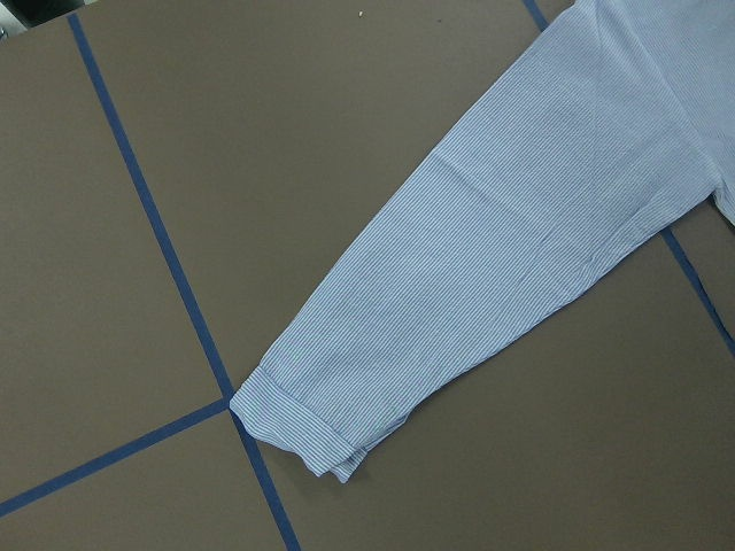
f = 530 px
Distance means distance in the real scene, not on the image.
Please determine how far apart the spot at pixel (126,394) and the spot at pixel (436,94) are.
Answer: roughly 377 mm
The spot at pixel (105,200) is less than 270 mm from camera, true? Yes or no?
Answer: No
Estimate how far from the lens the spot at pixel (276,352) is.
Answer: It's 448 mm away.
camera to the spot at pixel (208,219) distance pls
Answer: Somewhere near 470 mm.
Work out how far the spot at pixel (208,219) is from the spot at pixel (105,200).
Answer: Approximately 94 mm.
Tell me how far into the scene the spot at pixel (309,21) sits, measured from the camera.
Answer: Its depth is about 505 mm.
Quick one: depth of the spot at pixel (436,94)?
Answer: 491 mm or so.
